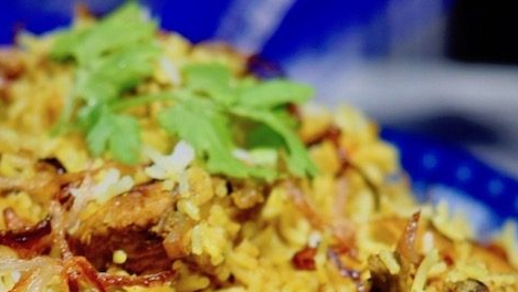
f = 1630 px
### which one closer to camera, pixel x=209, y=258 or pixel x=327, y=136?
Going with pixel x=209, y=258.

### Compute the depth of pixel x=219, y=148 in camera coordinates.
Approximately 16.1 inches.

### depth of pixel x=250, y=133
Depth: 17.1 inches.

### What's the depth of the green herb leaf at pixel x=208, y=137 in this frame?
16.2 inches from the camera.

